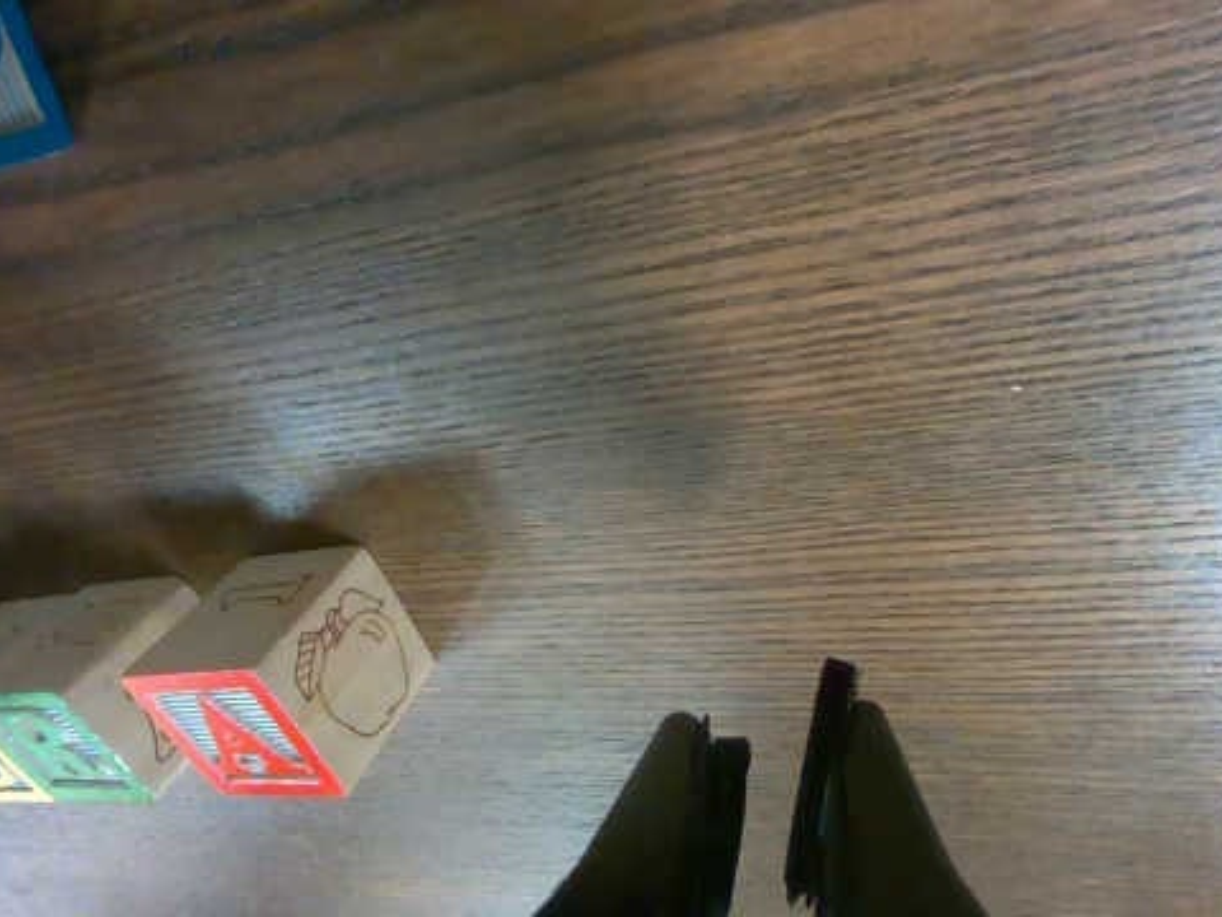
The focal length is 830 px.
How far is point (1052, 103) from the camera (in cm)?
8.6
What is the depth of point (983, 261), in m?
0.096
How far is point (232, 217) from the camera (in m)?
0.116
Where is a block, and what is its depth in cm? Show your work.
Position in the image: (276, 683)
Opposite edges: (198, 769), (388, 588)
Apparent span = sqrt((388 - 198)**2 + (769 - 588)**2) = 262 px
Actual span ~ 4.3 cm
Distance = focal length * actual span / apparent span = 830 * 4.3 / 262 = 13.6 cm
